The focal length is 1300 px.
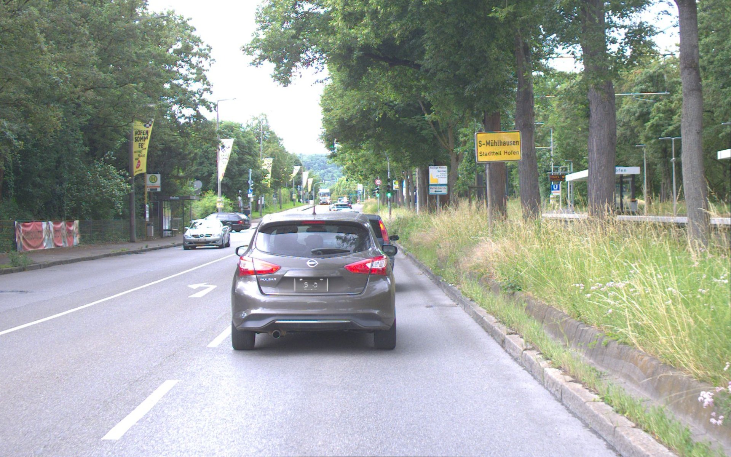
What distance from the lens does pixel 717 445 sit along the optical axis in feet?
24.4

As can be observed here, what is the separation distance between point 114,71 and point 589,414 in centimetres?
4624

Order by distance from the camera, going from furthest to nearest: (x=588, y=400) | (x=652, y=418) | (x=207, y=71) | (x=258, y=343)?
(x=207, y=71)
(x=258, y=343)
(x=588, y=400)
(x=652, y=418)

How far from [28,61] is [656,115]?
160 feet

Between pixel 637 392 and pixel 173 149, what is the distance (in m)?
70.0

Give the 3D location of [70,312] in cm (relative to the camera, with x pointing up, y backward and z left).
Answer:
(-133, -1961, 440)

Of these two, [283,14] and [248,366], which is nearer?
[248,366]

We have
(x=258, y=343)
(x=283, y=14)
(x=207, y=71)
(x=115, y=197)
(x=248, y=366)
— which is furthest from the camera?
(x=207, y=71)

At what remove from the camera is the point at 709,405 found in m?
7.94

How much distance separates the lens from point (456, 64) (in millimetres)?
35720

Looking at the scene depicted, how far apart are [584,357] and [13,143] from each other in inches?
1312

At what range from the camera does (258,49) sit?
38.6 metres

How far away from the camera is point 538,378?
11834 mm

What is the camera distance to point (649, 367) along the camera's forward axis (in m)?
9.73

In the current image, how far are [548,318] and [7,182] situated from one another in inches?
1349

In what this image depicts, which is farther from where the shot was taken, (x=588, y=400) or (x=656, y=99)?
(x=656, y=99)

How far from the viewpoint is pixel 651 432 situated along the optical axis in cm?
805

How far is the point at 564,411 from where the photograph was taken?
391 inches

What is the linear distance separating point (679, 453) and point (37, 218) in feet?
139

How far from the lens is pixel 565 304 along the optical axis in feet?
47.8

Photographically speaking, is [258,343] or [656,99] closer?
[258,343]

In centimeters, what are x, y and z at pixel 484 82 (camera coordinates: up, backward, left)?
(376, -3483, -325)

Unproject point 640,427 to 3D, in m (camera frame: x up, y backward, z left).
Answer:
(-1.28, -8.27, -1.76)
